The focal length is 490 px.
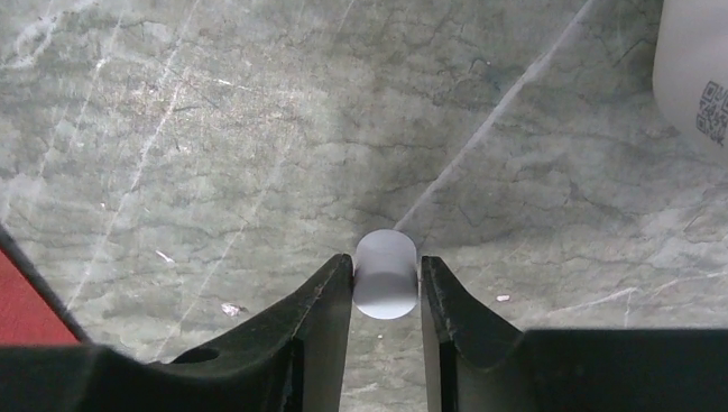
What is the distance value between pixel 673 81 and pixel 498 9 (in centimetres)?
4.4

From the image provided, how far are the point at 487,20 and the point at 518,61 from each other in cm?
1.4

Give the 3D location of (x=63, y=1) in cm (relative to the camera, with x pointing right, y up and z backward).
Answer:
(-7.4, 5.0, -12.6)

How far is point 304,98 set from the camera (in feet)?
0.443

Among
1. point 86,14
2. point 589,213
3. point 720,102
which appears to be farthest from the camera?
point 589,213

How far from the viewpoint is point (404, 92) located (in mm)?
132

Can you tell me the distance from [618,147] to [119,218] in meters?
0.155

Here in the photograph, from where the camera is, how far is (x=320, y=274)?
127mm

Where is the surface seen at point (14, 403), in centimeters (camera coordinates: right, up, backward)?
(-2.3, -1.3, -3.3)

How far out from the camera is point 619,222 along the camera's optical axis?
0.493 feet

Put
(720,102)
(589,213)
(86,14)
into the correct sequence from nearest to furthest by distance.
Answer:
(720,102)
(86,14)
(589,213)

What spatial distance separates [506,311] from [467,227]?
0.041 m

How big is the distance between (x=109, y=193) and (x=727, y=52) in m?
0.166

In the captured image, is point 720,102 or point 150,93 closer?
point 720,102

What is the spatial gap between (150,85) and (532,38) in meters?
0.102

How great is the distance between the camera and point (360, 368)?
7.66 inches

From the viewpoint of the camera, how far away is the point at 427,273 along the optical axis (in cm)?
12.2

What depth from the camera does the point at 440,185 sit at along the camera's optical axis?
147 millimetres

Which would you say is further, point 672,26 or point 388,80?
point 388,80

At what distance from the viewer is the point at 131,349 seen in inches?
7.68

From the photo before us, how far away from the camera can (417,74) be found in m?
0.129

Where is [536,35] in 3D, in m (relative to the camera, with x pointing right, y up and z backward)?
(0.045, 0.044, -0.121)
